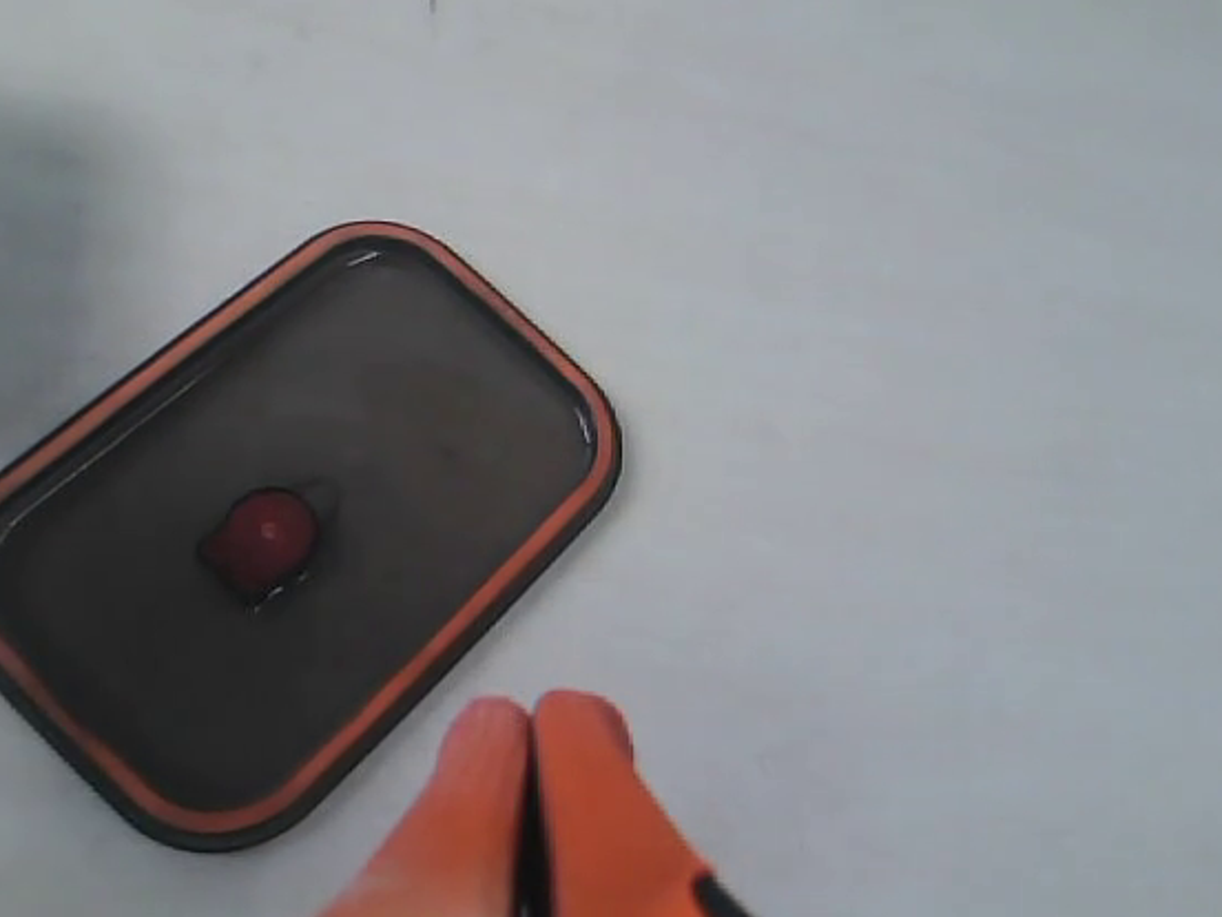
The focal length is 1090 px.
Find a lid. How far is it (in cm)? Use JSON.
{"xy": [226, 574], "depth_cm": 36.3}
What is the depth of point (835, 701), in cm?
39.7
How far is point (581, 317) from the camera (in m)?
0.431
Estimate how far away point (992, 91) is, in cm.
51.4
